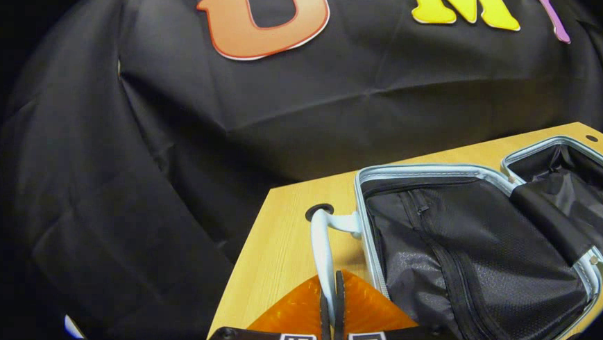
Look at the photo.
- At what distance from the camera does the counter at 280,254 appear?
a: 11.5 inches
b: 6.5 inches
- a
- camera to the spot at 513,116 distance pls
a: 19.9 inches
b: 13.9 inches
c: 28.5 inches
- b
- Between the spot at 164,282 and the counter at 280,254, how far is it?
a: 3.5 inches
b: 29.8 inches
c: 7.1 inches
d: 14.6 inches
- d
